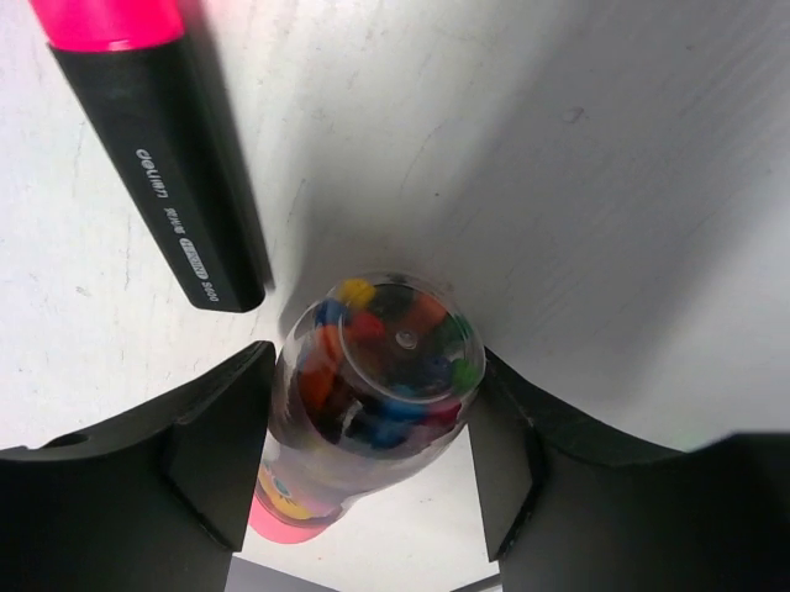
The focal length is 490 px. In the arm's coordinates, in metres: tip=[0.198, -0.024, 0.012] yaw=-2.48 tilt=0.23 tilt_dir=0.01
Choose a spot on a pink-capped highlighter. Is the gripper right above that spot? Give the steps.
Pink-capped highlighter: at (121, 52)
Going straight down, the gripper lands at: (368, 355)
Error right in the picture ≈ -0.040 m
Error up in the picture ≈ 0.088 m
Picture right, in the arm's axes = (cos(yaw), sin(yaw)) = (cos(-2.48), sin(-2.48)) = (-0.789, -0.614)
Picture up, in the arm's axes = (-sin(yaw), cos(yaw)) = (0.614, -0.789)
Move = error right × picture right + error up × picture up = -0.040 × (-0.789, -0.614) + 0.088 × (0.614, -0.789) = (0.086, -0.045) m
New position = tip + move = (0.198, -0.024) + (0.086, -0.045) = (0.284, -0.069) m
Distance to move = √(0.086² + (-0.045)²) = 0.097 m
Lined up (within 0.02 m)? 0.097 ≥ 0.02, so no
